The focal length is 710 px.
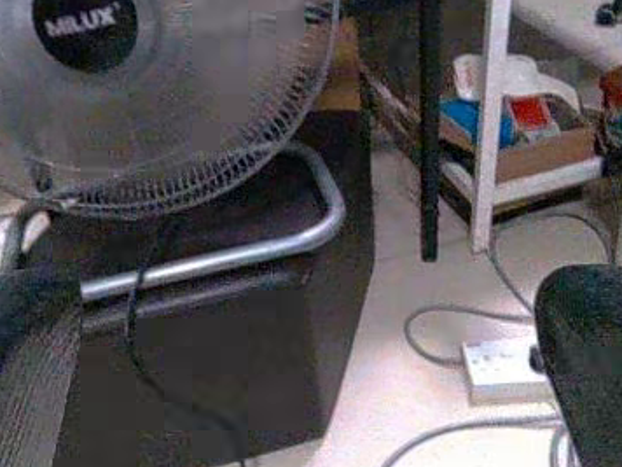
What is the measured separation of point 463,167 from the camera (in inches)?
46.66

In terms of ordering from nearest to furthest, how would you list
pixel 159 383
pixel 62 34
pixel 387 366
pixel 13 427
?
pixel 13 427 → pixel 62 34 → pixel 159 383 → pixel 387 366

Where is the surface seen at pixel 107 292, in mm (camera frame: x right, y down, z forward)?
(-211, 62, 730)

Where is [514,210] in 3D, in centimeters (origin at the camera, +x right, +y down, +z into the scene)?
(34.2, -3.8, 124.7)

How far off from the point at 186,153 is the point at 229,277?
0.14 meters

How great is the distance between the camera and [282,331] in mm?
794

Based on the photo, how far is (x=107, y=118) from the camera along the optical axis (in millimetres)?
648

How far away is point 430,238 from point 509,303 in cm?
16.0

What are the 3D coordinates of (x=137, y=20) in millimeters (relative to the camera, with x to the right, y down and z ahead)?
(-147, -180, 595)

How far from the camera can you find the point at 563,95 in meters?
1.23

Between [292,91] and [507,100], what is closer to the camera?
[292,91]

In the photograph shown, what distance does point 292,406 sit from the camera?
87.9 cm

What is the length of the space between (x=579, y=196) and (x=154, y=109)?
2.788ft

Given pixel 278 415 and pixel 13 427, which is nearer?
pixel 13 427

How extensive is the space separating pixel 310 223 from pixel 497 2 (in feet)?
1.32

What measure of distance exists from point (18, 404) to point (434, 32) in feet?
3.12

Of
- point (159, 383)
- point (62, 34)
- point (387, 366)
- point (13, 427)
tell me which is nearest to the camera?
point (13, 427)

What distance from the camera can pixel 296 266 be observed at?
76.1cm

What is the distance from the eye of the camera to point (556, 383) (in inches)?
4.00

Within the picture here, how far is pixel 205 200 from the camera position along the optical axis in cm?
74.3

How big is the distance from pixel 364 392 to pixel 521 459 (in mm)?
213

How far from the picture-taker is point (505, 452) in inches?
35.49

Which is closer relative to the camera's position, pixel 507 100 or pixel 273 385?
pixel 273 385
